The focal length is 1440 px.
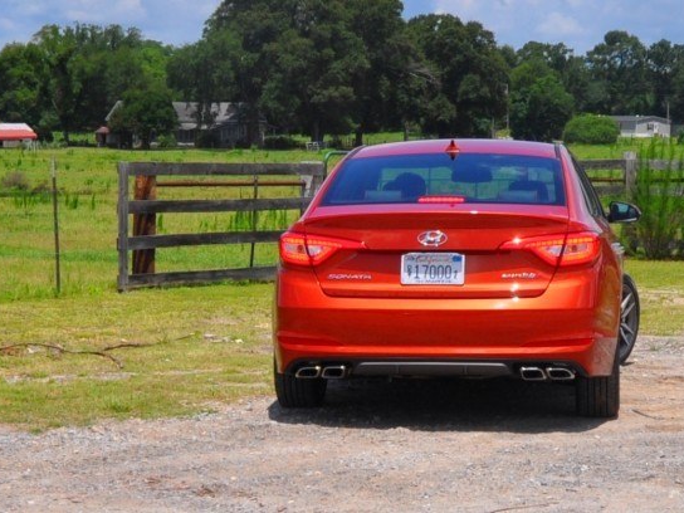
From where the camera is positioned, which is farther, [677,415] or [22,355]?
[22,355]

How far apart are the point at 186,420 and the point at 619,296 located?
100.0 inches

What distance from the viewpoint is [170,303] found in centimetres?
1493

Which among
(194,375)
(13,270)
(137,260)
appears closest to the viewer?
(194,375)

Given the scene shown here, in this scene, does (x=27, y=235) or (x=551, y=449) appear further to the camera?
(x=27, y=235)

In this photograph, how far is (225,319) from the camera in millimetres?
13548

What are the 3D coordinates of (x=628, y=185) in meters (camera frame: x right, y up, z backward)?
(4.44, 1.10, -22.44)

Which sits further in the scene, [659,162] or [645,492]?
[659,162]

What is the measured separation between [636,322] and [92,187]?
43024mm

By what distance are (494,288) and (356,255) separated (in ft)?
2.45

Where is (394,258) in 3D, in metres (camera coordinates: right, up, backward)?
(0.27, -0.01, -7.55)

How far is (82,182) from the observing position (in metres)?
55.2

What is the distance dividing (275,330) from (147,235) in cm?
849

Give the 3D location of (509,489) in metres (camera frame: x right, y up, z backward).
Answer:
(0.72, -1.00, -6.15)

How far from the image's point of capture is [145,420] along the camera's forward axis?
7902 mm

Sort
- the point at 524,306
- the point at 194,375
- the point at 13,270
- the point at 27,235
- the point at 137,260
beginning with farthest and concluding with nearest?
the point at 27,235
the point at 13,270
the point at 137,260
the point at 194,375
the point at 524,306

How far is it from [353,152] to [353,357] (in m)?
1.66

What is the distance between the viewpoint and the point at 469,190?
26.3 feet

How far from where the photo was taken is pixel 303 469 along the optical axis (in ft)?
21.6

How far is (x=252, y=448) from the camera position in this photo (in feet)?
23.4

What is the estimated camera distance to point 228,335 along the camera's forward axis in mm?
12316

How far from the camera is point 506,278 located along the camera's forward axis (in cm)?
747

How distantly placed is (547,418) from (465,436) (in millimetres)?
839
